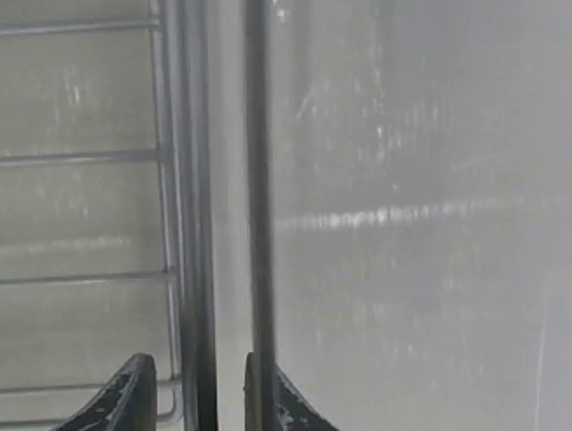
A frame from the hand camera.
<question>How far into the scene is pixel (167, 293), counting from the camera?
[1] 715 mm
[2] 374 mm
[3] 1369 mm
[4] 195 mm</question>
<answer>4</answer>
<question>Let me know the depth of pixel (28, 176).
[1] 402 mm
[2] 184 mm
[3] 881 mm
[4] 1931 mm</question>
<answer>2</answer>
<question>Pixel (350, 319) — depth?
[1] 206 mm
[2] 371 mm</question>
<answer>1</answer>
<question>Say how far pixel (28, 176) is from pixel (118, 7).
[1] 51 mm
[2] 29 mm</question>
<answer>1</answer>
<question>What's the distance from my viewpoint to pixel (453, 195)?
[1] 201 mm
[2] 384 mm</question>
<answer>1</answer>
<question>Looking at this photo, what's the depth of pixel (216, 202)?
[1] 191 mm
[2] 365 mm</question>
<answer>1</answer>
<question>what is distance of pixel (118, 7) to the camera
[1] 118 mm
[2] 177 mm</question>
<answer>2</answer>
